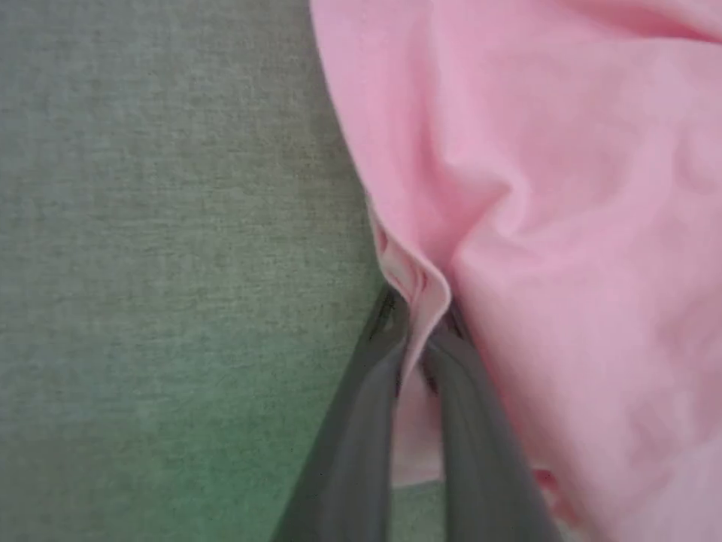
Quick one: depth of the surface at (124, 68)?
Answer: 0.088 m
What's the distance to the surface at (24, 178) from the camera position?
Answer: 0.088 m
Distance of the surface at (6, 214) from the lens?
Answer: 0.089 m
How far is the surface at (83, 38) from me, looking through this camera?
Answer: 0.090 m
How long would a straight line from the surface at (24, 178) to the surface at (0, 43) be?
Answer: 0.035 m
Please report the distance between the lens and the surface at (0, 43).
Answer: 0.090 m
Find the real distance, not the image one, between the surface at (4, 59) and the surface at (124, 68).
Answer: 0.031 m
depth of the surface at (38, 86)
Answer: 0.090 m
